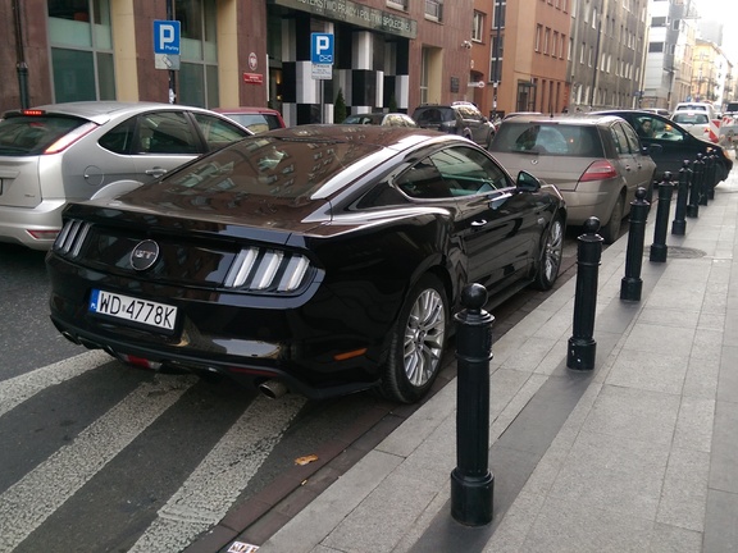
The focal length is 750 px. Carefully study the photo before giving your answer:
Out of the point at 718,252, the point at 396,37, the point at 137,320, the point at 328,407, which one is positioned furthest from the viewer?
the point at 396,37

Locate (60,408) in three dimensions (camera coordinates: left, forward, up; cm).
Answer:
(169, 407, -73)

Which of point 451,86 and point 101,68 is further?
point 451,86

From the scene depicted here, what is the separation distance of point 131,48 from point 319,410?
1626 centimetres

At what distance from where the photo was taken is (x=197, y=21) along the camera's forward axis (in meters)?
21.5

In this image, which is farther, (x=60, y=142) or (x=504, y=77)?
(x=504, y=77)

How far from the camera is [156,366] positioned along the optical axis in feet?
11.9

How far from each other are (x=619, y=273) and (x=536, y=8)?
4707 cm

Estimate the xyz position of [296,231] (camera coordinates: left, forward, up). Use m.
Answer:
(0.33, 3.41, 0.21)

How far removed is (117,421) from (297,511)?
1336 millimetres

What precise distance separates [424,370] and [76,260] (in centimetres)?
200

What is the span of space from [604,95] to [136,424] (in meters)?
75.0

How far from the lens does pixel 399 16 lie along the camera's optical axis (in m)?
32.3

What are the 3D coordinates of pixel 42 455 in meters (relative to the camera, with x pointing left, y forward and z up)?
(1.57, 3.57, -0.86)

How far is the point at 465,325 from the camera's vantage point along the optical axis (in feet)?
9.24

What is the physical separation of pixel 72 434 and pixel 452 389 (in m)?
2.13

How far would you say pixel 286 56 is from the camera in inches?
1080

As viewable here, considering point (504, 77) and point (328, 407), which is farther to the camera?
point (504, 77)

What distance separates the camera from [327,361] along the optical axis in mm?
3524

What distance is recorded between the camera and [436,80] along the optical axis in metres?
38.1

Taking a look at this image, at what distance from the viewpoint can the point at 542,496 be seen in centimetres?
320

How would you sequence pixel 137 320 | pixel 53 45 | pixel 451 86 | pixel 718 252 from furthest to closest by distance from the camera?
pixel 451 86 → pixel 53 45 → pixel 718 252 → pixel 137 320

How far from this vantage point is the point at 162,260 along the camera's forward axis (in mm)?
3527
